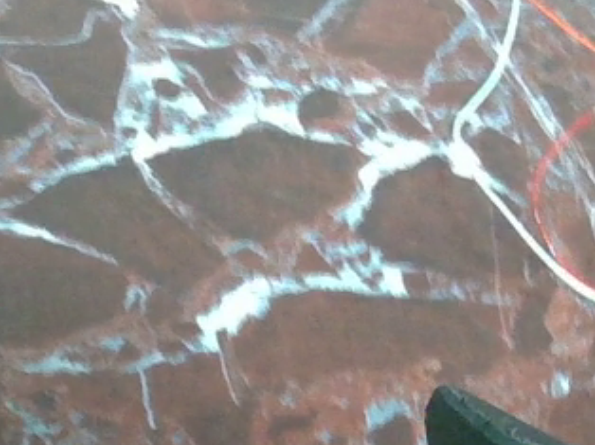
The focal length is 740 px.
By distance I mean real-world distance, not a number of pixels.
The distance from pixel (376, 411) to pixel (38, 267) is 126 millimeters.
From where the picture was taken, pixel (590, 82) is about 393 millimeters away.
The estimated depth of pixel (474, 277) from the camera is 298 millimeters.
